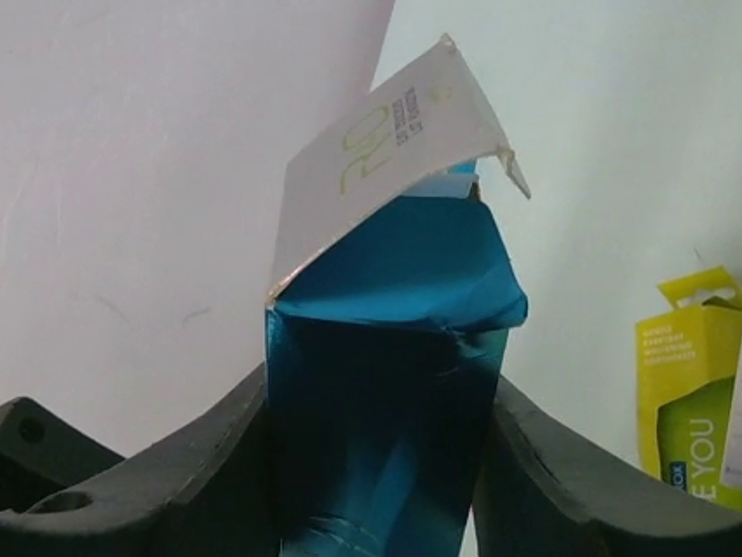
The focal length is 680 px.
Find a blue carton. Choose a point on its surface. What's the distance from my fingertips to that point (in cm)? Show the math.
Where the fingertips would meet: at (376, 370), depth ≈ 14.9 cm
Blue carton: at (396, 305), depth ≈ 10.2 cm
Ahead = object depth − fingertip depth = 10.2 − 14.9 = -4.7 cm
Right of the fingertips ≈ 0.3 cm
Down from the fingertips ≈ -1.5 cm
Total distance = √(ahead² + right² + down²) = √((-4.7)² + 0.3² + (-1.5)²) = 4.9 cm
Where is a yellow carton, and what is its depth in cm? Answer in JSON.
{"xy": [690, 345], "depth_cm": 28.8}
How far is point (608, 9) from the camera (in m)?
0.43
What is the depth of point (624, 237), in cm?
37.5
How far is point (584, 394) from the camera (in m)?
0.38
